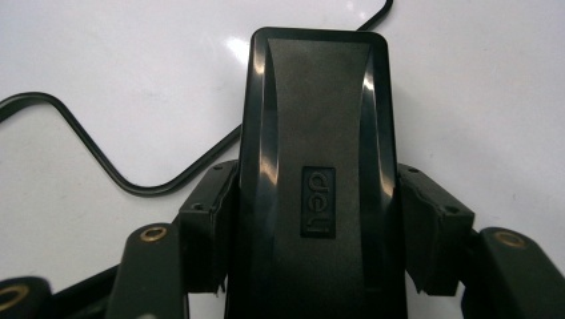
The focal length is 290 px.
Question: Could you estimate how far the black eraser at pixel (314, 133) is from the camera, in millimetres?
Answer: Somewhere near 80 millimetres.

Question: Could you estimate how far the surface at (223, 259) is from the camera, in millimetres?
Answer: Somewhere near 71 millimetres.

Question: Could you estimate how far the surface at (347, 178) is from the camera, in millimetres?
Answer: Somewhere near 78 millimetres.

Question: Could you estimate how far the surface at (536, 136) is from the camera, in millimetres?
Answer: Somewhere near 119 millimetres.

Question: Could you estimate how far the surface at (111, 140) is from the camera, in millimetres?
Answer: Somewhere near 123 millimetres.

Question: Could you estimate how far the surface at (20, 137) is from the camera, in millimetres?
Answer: Somewhere near 127 millimetres.

